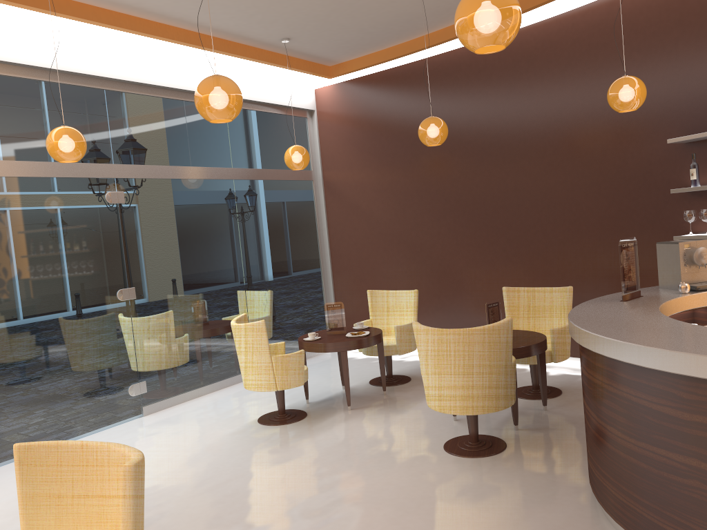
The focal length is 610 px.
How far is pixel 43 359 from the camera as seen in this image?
561 centimetres

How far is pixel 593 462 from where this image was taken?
349 cm

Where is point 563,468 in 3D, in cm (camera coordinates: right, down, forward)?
(142, 138, 415)

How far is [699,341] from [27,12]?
566 centimetres

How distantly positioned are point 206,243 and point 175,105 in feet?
5.26

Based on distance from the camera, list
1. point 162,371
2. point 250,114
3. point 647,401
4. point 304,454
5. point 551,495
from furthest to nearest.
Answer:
point 250,114, point 162,371, point 304,454, point 551,495, point 647,401

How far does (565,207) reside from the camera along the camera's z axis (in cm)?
667

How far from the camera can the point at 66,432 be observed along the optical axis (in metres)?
5.76

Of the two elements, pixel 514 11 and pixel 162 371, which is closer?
pixel 514 11

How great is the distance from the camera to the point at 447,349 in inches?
171

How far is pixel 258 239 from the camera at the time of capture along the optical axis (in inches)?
311

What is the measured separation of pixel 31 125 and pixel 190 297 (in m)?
2.41

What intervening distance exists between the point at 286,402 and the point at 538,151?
3.90m

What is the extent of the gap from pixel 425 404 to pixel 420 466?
60.2 inches

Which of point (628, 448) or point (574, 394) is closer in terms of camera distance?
point (628, 448)

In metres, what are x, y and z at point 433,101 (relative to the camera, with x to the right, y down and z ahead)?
(1.01, -2.06, 7.69)

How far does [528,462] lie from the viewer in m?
4.30

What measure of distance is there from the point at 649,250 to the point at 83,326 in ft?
18.2

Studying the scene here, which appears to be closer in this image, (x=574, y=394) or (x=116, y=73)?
(x=574, y=394)

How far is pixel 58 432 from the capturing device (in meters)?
5.69

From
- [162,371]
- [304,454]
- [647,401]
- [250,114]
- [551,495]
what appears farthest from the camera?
[250,114]

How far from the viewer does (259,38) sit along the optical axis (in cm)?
697

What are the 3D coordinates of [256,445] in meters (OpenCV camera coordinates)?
(-0.82, 1.53, 5.20)
